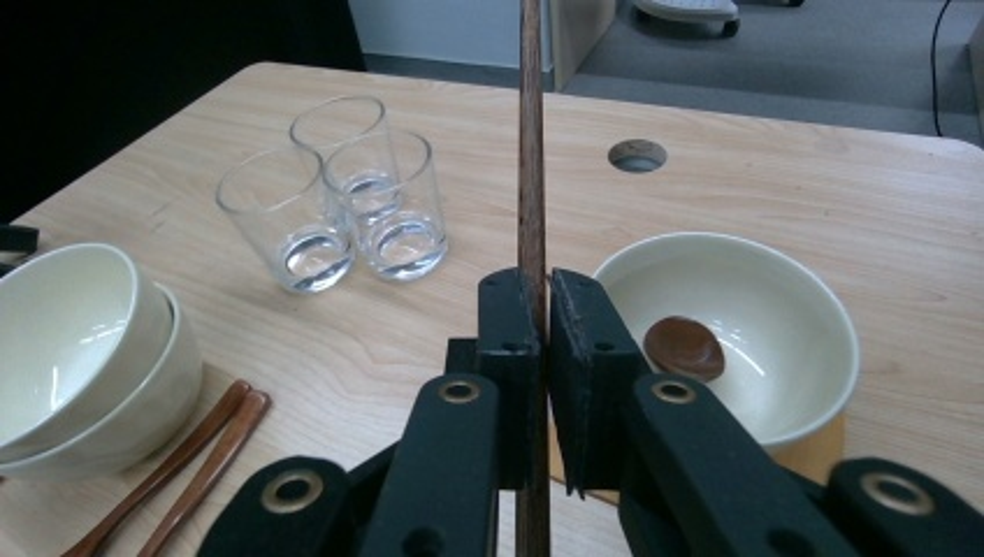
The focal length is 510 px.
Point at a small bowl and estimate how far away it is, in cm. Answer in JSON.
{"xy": [715, 279], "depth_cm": 27.6}
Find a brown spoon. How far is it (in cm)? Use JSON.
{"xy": [214, 423], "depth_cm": 30.6}
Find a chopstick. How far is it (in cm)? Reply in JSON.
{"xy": [254, 407], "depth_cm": 30.8}
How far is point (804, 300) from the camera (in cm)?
24.6
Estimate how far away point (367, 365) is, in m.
0.326
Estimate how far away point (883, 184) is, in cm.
37.3
